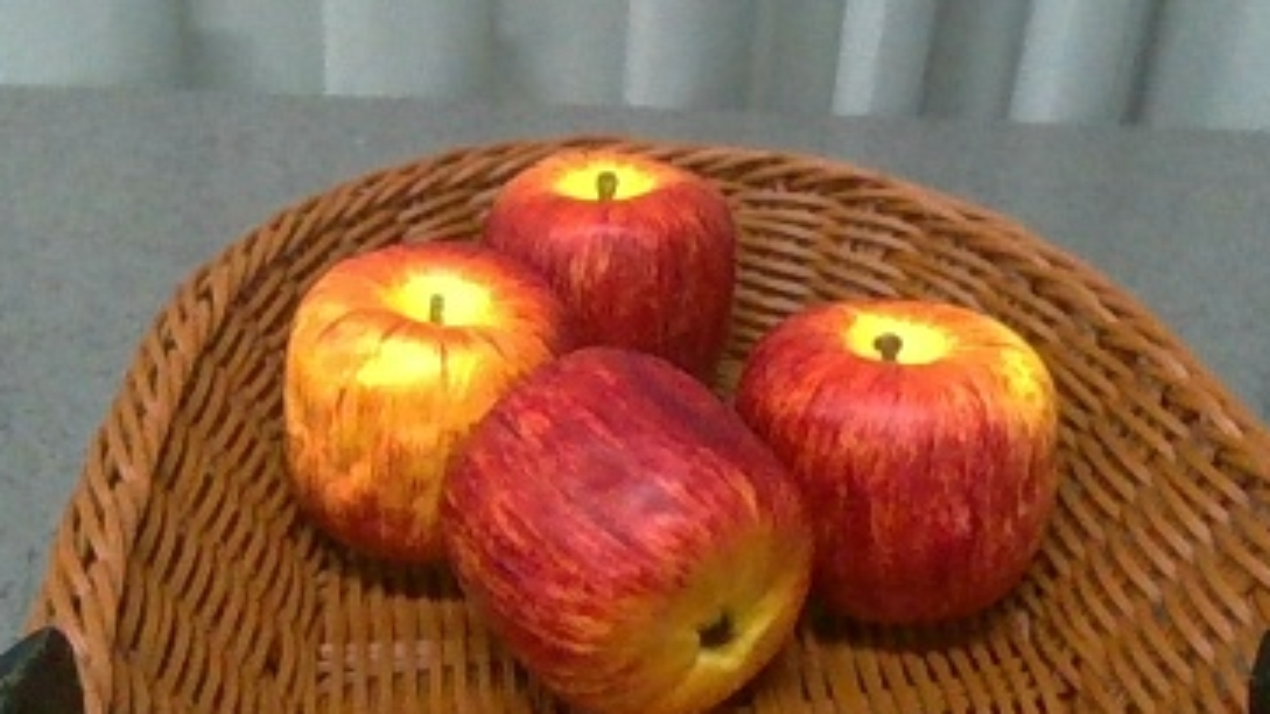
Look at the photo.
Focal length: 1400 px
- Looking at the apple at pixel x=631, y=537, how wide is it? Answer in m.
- ~0.074 m.
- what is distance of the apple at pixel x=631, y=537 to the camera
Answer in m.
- ~0.254 m.
